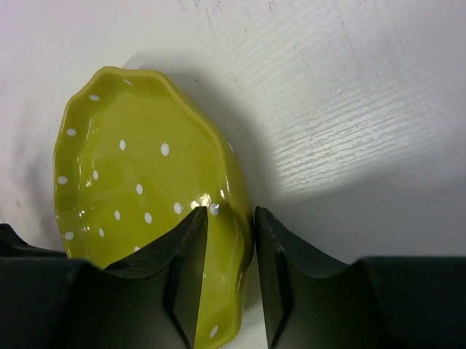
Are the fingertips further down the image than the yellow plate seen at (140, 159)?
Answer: Yes.
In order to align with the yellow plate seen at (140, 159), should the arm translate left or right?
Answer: Left!
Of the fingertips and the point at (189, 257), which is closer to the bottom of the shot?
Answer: The point at (189, 257) is nearer the bottom of the shot than the fingertips.
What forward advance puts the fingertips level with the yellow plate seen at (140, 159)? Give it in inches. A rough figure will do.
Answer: The yellow plate seen at (140, 159) is 2 inches ahead.
